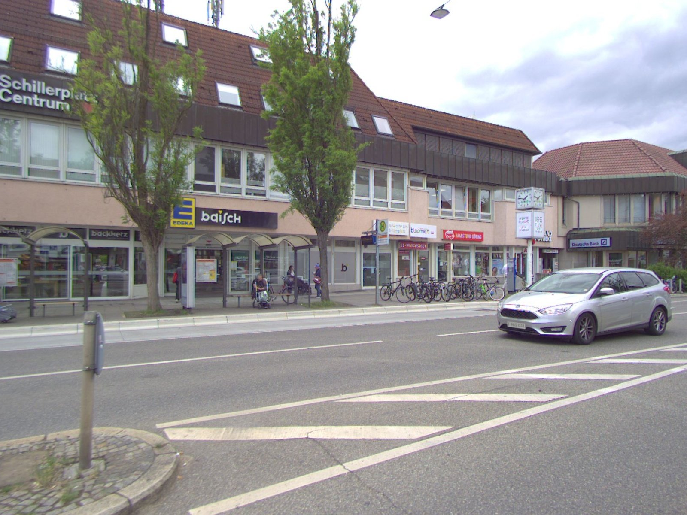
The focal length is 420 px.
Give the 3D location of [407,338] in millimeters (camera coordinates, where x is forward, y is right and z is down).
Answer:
(8553, 1283, 1578)

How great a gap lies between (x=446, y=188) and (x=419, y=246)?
6.16m

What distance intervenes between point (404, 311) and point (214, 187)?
10870 millimetres

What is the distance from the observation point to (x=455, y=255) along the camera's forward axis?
30.2 meters

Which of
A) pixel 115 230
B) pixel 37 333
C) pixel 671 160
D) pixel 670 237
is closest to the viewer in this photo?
pixel 37 333

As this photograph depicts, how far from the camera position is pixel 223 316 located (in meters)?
13.0

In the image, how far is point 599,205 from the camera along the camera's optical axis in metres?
34.6

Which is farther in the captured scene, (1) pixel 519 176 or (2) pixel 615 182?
(2) pixel 615 182

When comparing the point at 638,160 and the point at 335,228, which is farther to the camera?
the point at 638,160

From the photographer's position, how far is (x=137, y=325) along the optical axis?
11.6 metres

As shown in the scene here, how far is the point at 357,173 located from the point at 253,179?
6343 mm

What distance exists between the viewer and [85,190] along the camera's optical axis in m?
17.0

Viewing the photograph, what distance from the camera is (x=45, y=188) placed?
53.4ft

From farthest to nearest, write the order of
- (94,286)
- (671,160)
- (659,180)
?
(671,160) > (659,180) > (94,286)

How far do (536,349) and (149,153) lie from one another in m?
13.8

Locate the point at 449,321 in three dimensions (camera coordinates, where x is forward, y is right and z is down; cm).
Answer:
(1138, 282, 163)

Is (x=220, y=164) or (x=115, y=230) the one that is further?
(x=220, y=164)

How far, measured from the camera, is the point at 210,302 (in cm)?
1662

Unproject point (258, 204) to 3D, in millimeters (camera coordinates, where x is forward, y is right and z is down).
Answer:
(20734, -4227, -2521)

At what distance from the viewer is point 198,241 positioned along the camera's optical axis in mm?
21193

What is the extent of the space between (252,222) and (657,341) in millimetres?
16330

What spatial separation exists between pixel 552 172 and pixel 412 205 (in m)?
13.7

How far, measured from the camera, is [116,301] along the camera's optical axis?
16.6m
